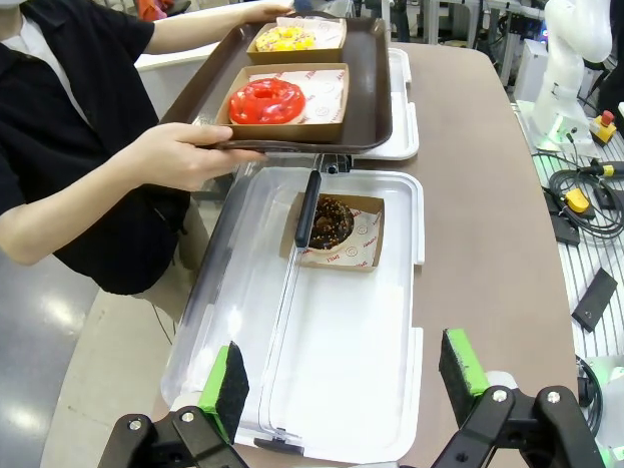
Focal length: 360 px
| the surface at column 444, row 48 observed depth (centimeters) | 93.3 |
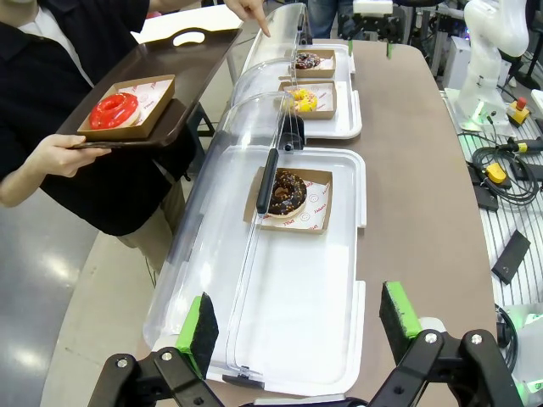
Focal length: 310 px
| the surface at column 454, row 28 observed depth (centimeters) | 178.8 |
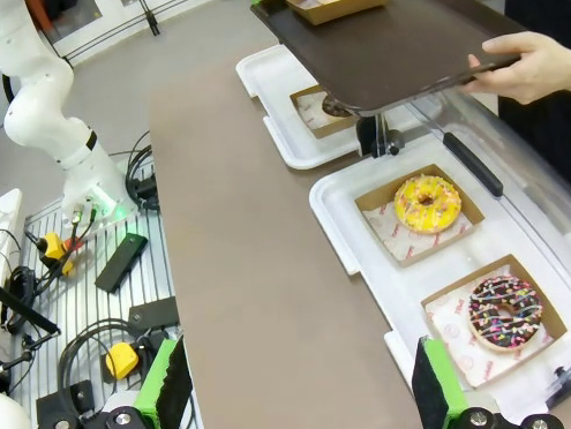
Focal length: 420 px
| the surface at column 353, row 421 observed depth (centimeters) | 44.3 |
